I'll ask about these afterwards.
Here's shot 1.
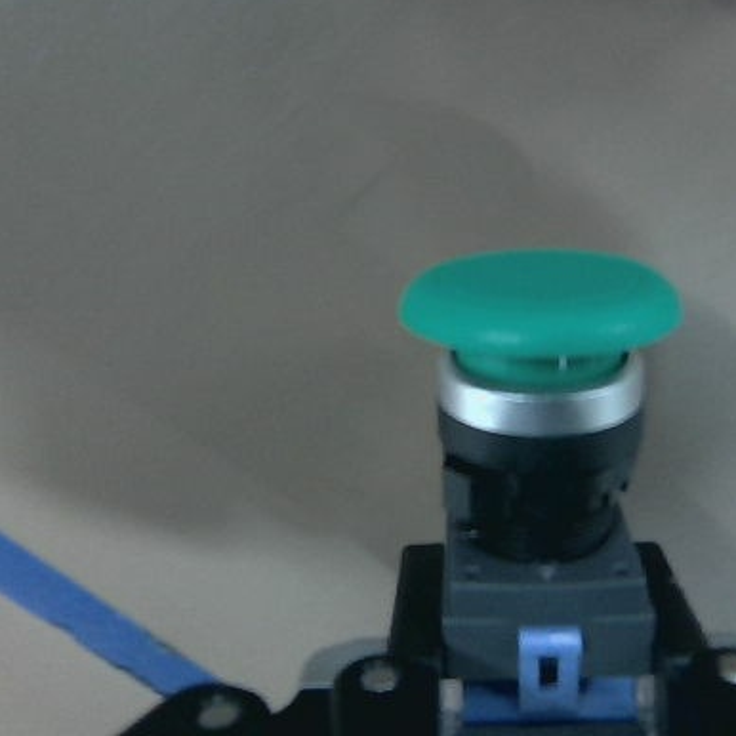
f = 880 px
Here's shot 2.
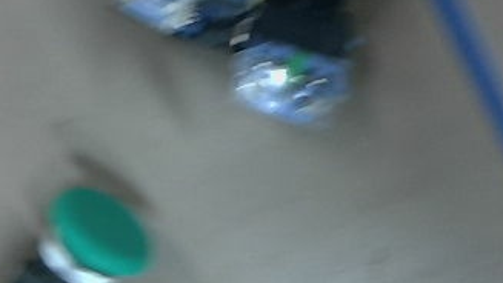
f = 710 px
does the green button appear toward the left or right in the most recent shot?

left

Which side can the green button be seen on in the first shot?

right

